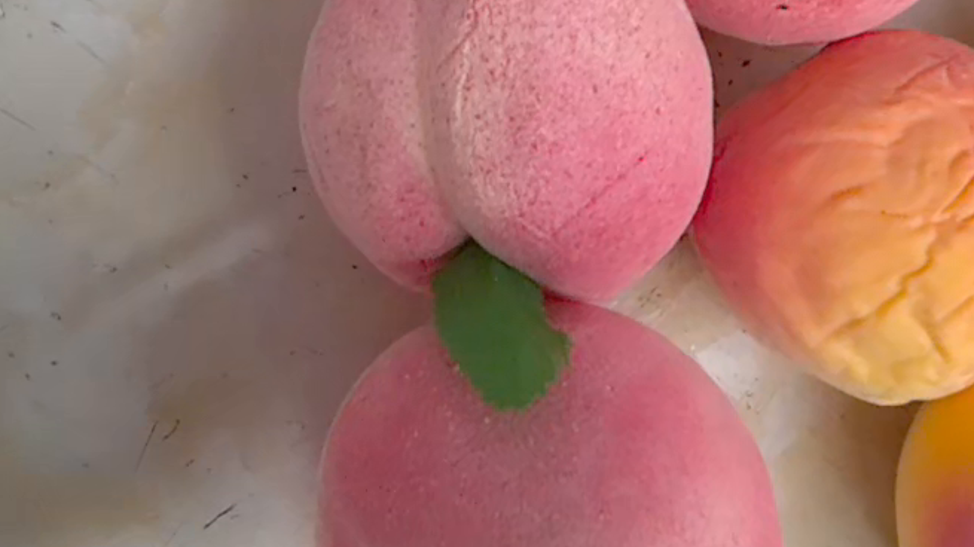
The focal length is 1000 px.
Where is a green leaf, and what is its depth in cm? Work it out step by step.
Position in the image: (504, 341)
Edge pixels: (452, 359), (542, 291)
Size in pixels = √((542 − 452)² + (359 − 291)²) = 113 px
Real size ≈ 1.7 cm
Distance = focal length × real size / size in pixels = 1000 × 1.7 / 113 = 15.0 cm
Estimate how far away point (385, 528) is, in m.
0.143
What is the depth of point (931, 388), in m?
0.190
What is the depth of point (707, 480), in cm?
15.2
